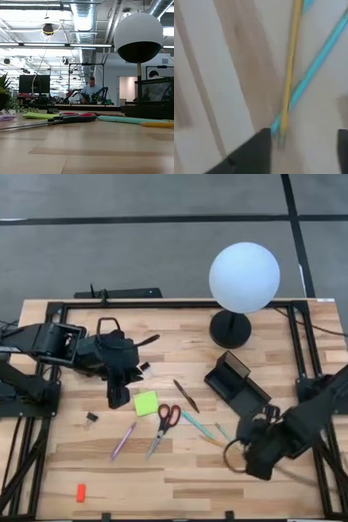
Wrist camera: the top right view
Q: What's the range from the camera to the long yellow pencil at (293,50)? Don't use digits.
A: nine inches
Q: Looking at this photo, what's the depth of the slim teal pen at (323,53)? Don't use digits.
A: nine inches
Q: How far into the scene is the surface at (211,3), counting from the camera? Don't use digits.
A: ten inches
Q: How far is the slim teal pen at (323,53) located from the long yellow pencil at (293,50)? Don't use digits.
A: one inch
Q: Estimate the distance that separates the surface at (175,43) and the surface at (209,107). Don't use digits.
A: three inches
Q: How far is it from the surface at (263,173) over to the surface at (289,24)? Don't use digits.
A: seven inches
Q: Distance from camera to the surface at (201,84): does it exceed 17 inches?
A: nope
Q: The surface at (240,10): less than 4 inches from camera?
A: nope
